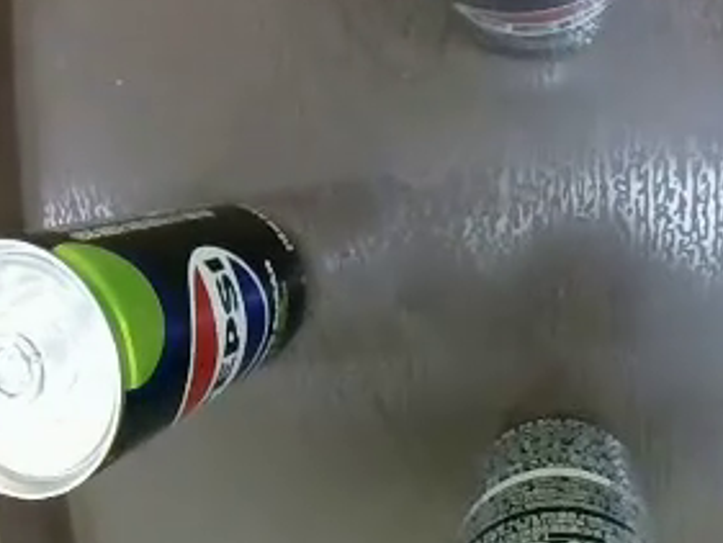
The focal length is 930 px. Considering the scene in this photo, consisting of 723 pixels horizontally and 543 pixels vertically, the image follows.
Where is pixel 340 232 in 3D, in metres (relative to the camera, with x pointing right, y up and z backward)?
(-0.006, 0.012, -0.280)

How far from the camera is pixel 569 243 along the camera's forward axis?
266 millimetres

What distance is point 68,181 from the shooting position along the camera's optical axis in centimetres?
29.8

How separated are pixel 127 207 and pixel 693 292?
0.177m

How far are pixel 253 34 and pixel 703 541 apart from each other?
20.9 centimetres

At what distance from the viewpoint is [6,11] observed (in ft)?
0.962

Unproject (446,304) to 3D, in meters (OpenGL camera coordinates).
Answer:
(0.025, -0.010, -0.276)

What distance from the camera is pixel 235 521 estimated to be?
0.301m

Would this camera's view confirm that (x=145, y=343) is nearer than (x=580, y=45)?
Yes

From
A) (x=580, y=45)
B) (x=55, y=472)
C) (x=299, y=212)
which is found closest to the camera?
(x=55, y=472)

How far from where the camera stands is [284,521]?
29.7cm

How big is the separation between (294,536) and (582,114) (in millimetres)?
161

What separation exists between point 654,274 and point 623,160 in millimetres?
34

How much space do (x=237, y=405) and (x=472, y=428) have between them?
7.5cm

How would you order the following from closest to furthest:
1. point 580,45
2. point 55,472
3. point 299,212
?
1. point 55,472
2. point 580,45
3. point 299,212

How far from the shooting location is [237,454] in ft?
0.975

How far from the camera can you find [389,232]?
27.7 centimetres

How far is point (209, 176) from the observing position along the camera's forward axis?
28.7cm

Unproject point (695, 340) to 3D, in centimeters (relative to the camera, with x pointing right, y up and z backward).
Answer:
(9.8, -1.9, -26.1)

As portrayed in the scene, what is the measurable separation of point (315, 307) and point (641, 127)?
11.1cm

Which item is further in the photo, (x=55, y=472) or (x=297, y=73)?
(x=297, y=73)

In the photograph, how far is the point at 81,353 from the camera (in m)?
0.172

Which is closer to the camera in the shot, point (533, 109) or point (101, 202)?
point (533, 109)
